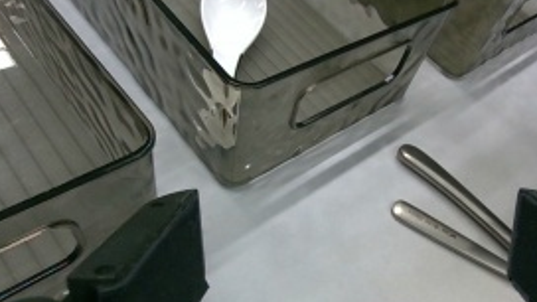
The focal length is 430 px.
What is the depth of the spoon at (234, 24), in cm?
27.9
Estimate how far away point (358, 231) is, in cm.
23.2
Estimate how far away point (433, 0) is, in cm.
25.2
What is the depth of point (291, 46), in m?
0.298
